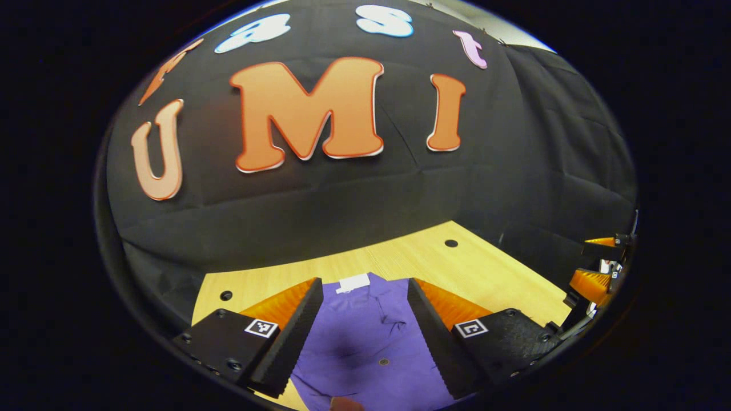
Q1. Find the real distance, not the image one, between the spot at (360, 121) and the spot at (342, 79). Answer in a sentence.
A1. In the real scene, the spot at (360, 121) and the spot at (342, 79) are separated by 5.4 inches, point to point.

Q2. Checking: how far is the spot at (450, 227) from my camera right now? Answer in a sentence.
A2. The photo places the spot at (450, 227) at a depth of 30.7 inches.

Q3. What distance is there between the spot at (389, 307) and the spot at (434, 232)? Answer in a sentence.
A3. The distance separating the spot at (389, 307) and the spot at (434, 232) is roughly 17.7 inches.

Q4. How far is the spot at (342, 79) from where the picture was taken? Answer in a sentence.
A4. The range from the camera to the spot at (342, 79) is 12.7 inches.

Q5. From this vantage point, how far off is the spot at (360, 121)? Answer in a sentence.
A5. The spot at (360, 121) has a depth from the camera of 15.6 inches.

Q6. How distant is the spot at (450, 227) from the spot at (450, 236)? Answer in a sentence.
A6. distance from the spot at (450, 236) to the spot at (450, 227) is roughly 3.0 inches

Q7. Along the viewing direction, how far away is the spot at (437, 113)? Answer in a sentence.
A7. From the lens, the spot at (437, 113) is about 17.3 inches away.

